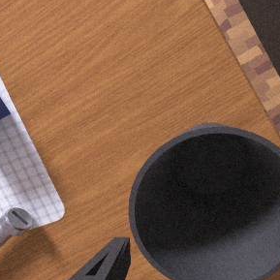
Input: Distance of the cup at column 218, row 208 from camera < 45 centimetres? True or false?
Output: True.
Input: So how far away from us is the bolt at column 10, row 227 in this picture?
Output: 24.4 centimetres.
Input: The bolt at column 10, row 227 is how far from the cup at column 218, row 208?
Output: 16.1 centimetres.
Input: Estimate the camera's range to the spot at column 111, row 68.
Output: 22.4 centimetres.
